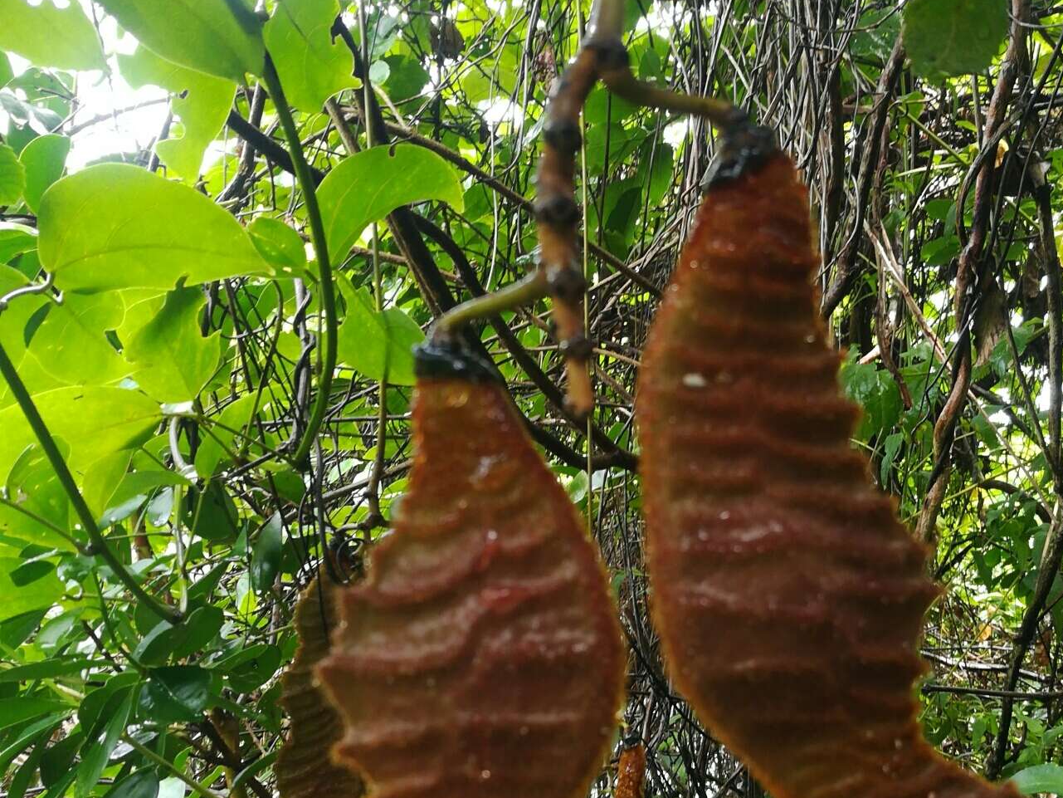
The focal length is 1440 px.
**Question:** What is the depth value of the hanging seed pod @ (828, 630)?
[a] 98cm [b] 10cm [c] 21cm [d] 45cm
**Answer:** c

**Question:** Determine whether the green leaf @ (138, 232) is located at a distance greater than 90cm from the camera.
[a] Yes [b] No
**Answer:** b

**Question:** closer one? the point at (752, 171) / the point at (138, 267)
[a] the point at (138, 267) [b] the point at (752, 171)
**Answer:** b

